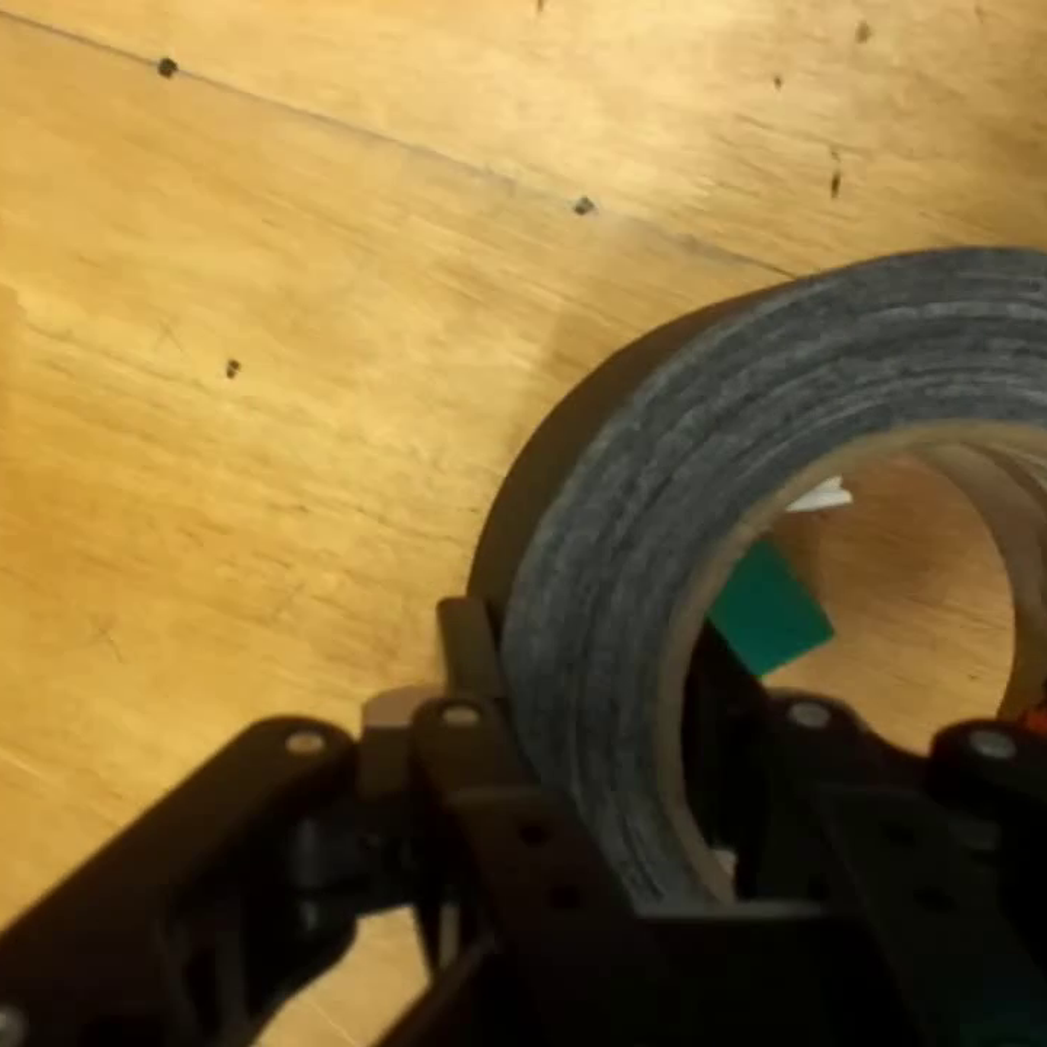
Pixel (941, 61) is 0 inches above the tabletop.
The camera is 12 inches above the tabletop.
